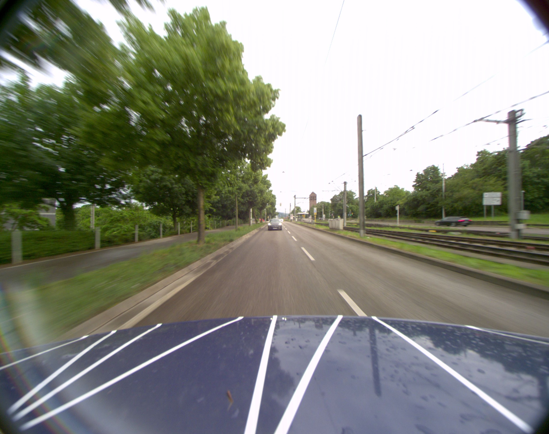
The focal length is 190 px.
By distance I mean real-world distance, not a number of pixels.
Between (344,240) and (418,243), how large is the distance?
4.02 m

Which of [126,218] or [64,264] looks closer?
[64,264]

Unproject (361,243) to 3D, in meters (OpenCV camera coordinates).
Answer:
(4.75, 1.36, 10.69)

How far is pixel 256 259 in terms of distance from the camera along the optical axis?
7792mm

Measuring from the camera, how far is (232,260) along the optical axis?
25.4 feet

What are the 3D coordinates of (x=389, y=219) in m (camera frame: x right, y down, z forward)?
(28.82, 0.20, 48.88)

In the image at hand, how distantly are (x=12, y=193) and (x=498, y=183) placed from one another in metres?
52.2

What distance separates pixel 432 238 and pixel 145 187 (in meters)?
21.5

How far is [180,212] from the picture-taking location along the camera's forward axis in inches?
696

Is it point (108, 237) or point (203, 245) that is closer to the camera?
point (203, 245)

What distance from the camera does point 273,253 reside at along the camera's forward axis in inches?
349

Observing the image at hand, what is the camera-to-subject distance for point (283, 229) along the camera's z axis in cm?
2537

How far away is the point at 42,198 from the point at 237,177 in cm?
1252

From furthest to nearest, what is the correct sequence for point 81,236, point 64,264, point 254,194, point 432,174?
point 432,174 → point 254,194 → point 81,236 → point 64,264

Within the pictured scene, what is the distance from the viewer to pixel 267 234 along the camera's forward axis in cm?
1906

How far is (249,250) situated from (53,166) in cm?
882

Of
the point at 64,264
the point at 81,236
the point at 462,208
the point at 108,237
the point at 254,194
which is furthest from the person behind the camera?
the point at 462,208

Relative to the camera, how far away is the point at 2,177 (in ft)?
28.2

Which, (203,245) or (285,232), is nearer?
(203,245)

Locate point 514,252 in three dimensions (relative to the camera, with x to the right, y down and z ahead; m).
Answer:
(10.66, 1.47, 8.62)

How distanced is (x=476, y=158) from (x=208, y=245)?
6460 centimetres

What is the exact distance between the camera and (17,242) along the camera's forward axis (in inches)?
258

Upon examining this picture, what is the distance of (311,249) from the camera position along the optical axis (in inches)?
386
